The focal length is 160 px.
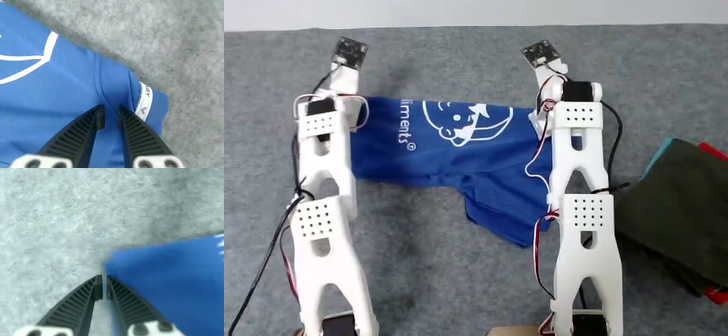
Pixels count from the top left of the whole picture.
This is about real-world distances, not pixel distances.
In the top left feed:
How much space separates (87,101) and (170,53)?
0.076 metres

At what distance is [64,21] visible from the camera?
0.116 metres

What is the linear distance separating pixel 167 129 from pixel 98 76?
7.7 centimetres

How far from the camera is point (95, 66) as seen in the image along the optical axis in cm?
11.8

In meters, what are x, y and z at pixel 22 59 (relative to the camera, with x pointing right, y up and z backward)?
(-0.065, 0.017, -0.110)

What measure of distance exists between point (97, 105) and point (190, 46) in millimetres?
88

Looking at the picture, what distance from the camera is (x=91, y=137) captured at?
102 mm

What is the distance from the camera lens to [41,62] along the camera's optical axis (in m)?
0.112

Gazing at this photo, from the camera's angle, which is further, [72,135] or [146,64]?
[146,64]

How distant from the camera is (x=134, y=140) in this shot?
9.2 cm

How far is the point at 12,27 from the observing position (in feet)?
0.344

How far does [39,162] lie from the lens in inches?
2.76

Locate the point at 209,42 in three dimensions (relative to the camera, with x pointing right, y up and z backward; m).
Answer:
(0.077, 0.034, -0.130)

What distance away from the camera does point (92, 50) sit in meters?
0.119

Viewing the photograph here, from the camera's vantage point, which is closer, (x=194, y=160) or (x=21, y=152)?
(x=21, y=152)

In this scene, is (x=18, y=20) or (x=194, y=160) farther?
(x=194, y=160)

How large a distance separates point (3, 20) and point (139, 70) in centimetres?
10.1
